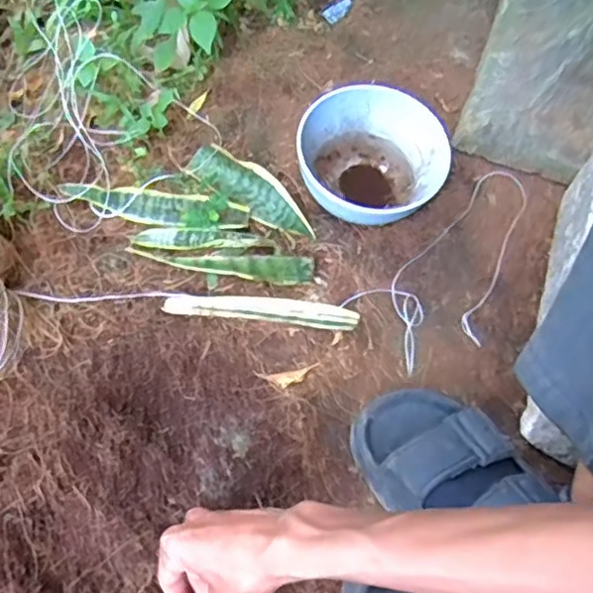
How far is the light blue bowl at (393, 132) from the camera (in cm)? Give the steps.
Edge pixels: (297, 154), (451, 154)
Real size ≈ 16.1 cm
Size in pixels = 451 − 297 = 154 px
Focal length ≈ 640 px
Depth = focal length × real size ÷ size in pixels = 640 × 16.1 ÷ 154 = 66.9 cm
